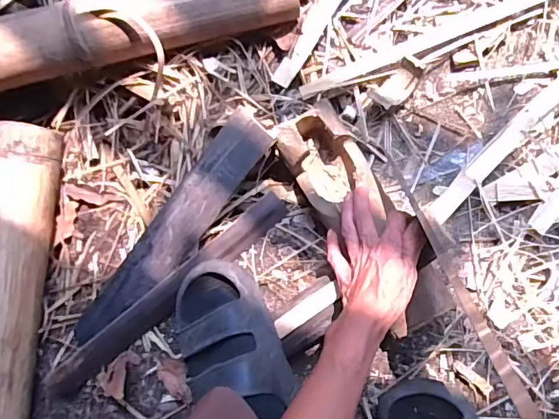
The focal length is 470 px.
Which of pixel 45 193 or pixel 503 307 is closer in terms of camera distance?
pixel 503 307

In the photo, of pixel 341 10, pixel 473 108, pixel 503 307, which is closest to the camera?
pixel 503 307

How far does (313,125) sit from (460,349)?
0.33 meters

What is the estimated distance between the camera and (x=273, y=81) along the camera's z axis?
64.7 centimetres

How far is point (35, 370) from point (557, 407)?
0.65 meters

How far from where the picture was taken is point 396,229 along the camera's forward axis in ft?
1.54

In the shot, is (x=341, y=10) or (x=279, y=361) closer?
(x=279, y=361)

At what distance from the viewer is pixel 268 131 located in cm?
57.5

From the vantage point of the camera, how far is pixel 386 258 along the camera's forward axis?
44.7 cm

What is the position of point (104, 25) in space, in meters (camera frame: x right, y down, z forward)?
(-0.197, -0.216, 0.620)

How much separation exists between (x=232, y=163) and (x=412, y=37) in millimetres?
289

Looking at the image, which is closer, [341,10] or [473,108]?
[473,108]

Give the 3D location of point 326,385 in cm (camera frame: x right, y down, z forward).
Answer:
(3.8, 13.6, 36.2)

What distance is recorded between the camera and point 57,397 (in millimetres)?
672

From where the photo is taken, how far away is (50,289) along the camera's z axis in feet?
2.31

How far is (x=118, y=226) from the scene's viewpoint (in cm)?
69.8

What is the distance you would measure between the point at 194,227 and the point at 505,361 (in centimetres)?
40.3

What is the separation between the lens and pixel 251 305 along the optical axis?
0.52 metres

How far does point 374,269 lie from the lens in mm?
445

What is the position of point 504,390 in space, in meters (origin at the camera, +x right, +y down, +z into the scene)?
(0.263, 0.212, 0.508)

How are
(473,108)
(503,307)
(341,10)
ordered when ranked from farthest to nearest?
(341,10) → (473,108) → (503,307)

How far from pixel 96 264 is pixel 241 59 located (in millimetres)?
337

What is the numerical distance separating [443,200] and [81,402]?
1.703ft
